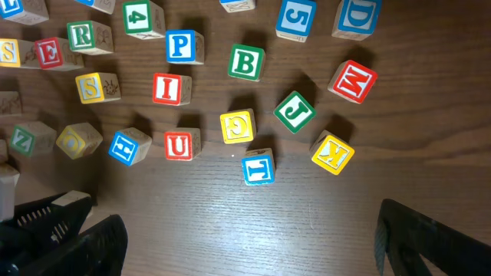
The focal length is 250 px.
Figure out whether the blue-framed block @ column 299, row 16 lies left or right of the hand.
right
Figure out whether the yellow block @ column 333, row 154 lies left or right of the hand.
right
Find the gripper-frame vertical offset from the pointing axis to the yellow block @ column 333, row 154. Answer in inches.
down 1.7
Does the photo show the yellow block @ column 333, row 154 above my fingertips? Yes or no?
Yes
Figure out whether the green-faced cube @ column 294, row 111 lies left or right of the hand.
right
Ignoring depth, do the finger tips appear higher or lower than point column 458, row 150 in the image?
Lower
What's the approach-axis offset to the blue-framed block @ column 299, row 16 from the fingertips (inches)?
6.8
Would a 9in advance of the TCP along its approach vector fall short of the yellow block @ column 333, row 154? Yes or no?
No
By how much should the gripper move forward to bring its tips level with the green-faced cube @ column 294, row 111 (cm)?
15.4
